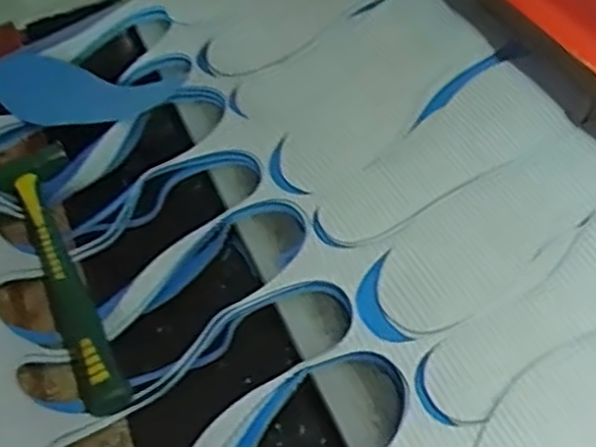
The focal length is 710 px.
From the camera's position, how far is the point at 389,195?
0.581 meters

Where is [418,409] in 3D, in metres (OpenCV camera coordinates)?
(0.081, 0.124, 0.472)

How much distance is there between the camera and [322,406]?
0.528 m

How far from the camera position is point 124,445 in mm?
526

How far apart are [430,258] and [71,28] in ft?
1.471

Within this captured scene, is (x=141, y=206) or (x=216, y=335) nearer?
(x=216, y=335)

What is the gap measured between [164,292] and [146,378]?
8.4 centimetres

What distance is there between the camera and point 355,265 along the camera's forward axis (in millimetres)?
548

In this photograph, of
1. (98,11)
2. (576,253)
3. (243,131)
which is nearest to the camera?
(576,253)

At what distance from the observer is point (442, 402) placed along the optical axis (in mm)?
476

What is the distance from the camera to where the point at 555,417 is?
0.460m

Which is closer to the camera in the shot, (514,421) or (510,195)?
(514,421)

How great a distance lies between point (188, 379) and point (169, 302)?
0.080 meters

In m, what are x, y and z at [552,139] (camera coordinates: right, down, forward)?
(0.211, -0.070, 0.583)

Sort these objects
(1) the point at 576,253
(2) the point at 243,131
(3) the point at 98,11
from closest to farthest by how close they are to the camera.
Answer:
(1) the point at 576,253, (2) the point at 243,131, (3) the point at 98,11

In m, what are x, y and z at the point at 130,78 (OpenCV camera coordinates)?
(-0.165, -0.143, 0.704)

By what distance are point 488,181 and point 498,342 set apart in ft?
0.484

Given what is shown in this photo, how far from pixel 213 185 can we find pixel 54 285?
0.555 ft

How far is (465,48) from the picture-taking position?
26.76 inches

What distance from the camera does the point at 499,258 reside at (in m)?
0.534

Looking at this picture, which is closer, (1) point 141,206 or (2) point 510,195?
(2) point 510,195

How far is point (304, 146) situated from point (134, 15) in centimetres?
25.3

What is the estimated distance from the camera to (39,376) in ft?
1.819
